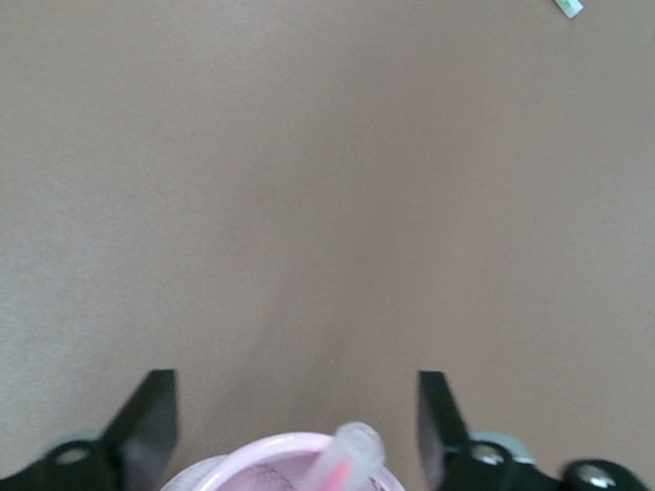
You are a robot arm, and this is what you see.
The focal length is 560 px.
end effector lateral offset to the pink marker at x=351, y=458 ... right 0.016 m
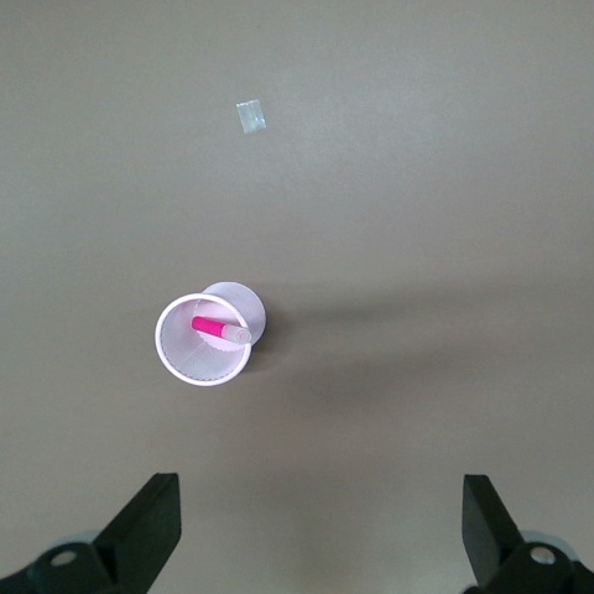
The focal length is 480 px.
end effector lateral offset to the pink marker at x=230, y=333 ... left 0.104 m
